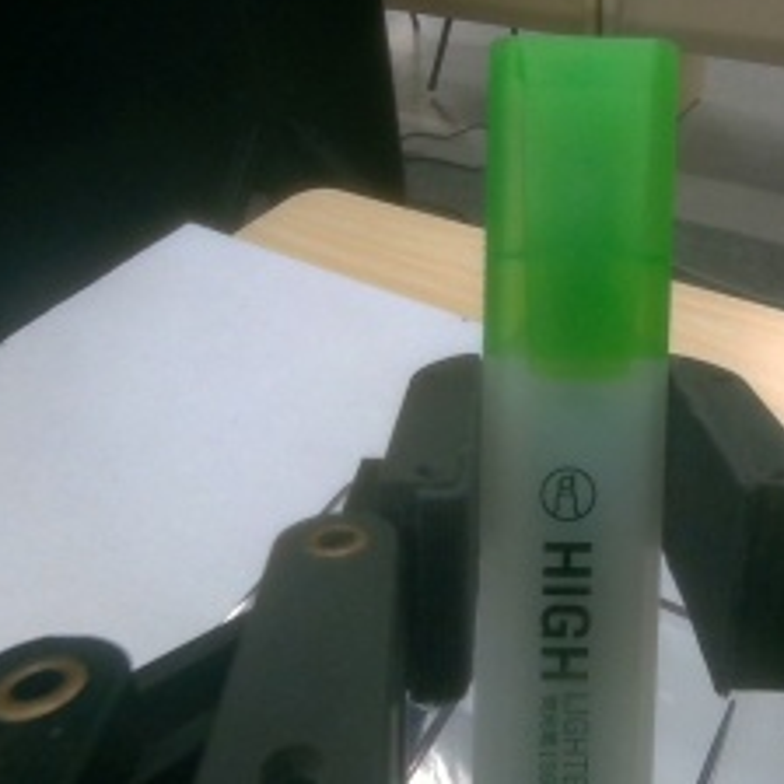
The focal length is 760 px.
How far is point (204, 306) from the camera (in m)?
0.389
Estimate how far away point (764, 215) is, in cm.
167.0
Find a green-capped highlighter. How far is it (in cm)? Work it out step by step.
Location: (582, 92)
Edges: (485, 408), (663, 414)
Apparent span = √((663 - 485)² + (414 - 408)²) = 178 px
Real span ≈ 2.0 cm
Depth = focal length · real span / apparent span = 760 · 2.0 / 178 = 8.5 cm
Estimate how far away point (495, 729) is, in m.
0.087
